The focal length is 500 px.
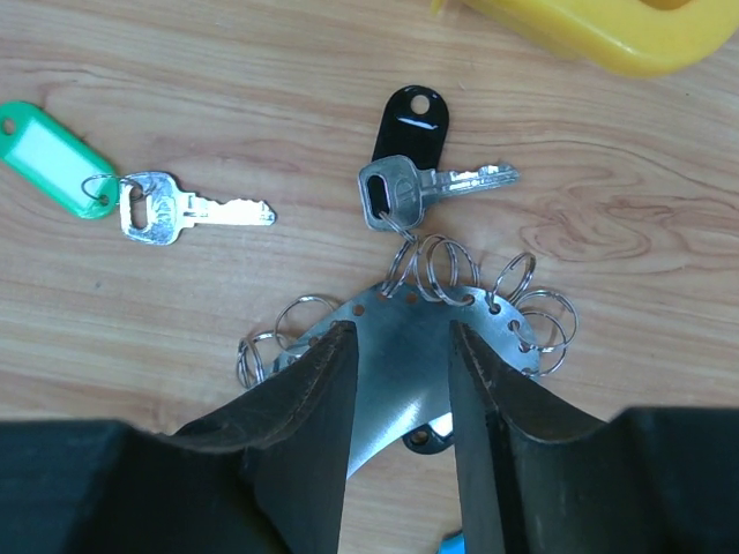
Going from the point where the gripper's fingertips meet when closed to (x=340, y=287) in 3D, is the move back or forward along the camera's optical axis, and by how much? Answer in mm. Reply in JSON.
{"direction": "forward", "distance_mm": 28}

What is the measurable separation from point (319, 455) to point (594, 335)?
0.411ft

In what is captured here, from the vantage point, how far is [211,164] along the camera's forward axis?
173 millimetres

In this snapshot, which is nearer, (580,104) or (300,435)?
(300,435)

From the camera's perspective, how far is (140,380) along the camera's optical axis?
0.19 meters

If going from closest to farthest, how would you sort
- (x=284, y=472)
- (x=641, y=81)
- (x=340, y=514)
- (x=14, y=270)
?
(x=284, y=472) < (x=340, y=514) < (x=641, y=81) < (x=14, y=270)

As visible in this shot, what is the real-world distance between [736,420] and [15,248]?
213mm

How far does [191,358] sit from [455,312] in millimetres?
98

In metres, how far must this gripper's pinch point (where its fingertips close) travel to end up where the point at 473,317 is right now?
0.04

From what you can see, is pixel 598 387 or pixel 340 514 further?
pixel 598 387

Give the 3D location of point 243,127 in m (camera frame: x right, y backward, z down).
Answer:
(-0.042, -0.170, -0.050)

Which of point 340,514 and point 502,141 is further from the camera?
point 502,141

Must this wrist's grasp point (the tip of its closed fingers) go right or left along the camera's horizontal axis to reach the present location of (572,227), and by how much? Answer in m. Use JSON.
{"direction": "right", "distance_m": 0.066}

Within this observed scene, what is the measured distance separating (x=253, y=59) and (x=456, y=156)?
2.93 inches

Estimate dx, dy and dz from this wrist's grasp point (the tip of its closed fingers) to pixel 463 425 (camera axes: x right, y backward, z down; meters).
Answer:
(0.016, 0.043, 0.015)

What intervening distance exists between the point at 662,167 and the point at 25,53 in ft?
0.71

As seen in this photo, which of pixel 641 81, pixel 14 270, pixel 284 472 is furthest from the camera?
pixel 14 270

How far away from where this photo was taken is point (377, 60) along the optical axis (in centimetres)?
16.3

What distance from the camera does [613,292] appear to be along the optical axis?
0.561 ft

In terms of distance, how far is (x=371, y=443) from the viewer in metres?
0.18

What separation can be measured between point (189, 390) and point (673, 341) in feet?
0.59

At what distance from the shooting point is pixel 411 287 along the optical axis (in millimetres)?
170

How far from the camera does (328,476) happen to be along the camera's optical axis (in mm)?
97

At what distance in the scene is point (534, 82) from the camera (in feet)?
0.53

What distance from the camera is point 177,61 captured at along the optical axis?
16.7 cm

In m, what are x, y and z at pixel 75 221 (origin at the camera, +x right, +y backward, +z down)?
(-0.102, -0.179, -0.020)

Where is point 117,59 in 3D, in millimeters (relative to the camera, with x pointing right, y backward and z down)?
(-83, -168, -72)
